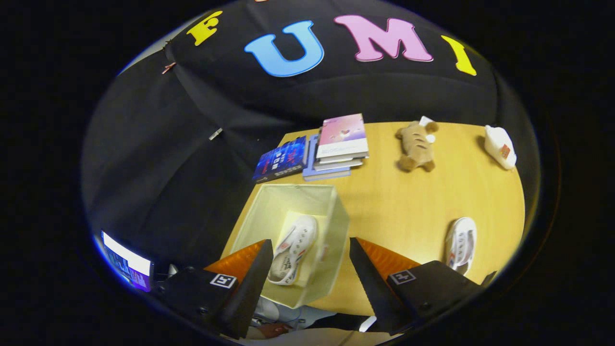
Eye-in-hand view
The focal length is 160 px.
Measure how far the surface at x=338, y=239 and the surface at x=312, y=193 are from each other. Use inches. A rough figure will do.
Approx. 5 inches
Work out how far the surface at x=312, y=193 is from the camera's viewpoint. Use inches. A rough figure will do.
Approx. 13 inches
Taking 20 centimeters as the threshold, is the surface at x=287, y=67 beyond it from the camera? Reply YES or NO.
YES
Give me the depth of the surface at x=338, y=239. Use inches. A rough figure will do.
Approx. 12 inches
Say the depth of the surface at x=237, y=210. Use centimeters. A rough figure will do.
Approx. 97 centimeters
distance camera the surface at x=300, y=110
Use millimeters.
Approx. 737 millimeters
